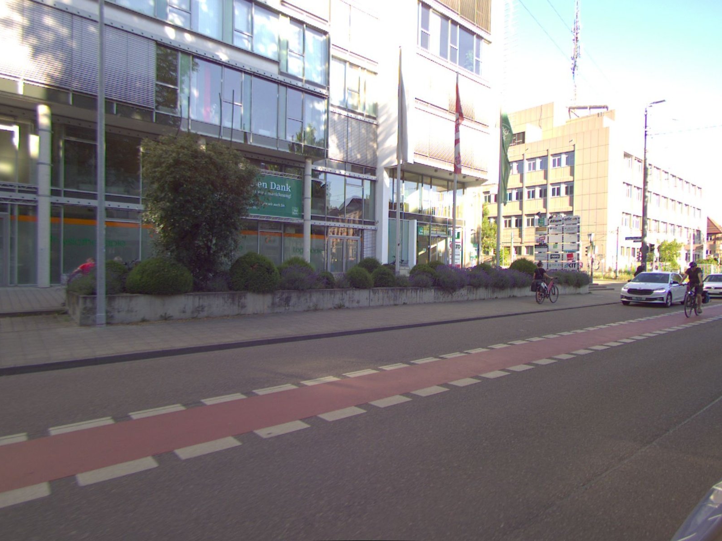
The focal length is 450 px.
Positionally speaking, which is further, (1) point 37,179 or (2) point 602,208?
(2) point 602,208

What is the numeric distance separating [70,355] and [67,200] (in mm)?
12718

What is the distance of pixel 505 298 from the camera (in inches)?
725

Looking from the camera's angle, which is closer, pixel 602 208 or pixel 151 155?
pixel 151 155

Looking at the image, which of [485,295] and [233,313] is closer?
[233,313]

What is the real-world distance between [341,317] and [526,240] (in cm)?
7050

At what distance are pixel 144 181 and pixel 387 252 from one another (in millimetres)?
17898

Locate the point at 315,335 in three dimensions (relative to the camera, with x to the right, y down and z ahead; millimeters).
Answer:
(-991, 1363, 9794)

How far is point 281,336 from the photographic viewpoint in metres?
9.40

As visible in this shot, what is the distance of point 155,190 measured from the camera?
11037 millimetres

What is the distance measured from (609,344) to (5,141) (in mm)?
25095

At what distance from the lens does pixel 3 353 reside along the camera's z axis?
7.31 meters

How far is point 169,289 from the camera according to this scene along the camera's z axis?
34.7 feet

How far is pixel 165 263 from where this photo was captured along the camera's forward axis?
10765mm

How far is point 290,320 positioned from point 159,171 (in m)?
4.64

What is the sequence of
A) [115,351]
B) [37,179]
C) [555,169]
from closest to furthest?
[115,351] → [37,179] → [555,169]

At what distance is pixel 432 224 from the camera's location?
31742 millimetres

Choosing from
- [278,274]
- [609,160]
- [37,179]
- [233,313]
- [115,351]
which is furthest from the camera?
[609,160]

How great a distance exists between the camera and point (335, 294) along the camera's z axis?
542 inches

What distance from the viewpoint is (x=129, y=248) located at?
62.2 feet

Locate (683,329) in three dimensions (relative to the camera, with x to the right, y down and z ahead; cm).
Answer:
(791, 140, 1087)

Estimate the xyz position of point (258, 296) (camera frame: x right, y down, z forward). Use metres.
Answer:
(-2.76, 0.67, 12.20)

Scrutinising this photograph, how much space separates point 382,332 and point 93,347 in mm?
5845
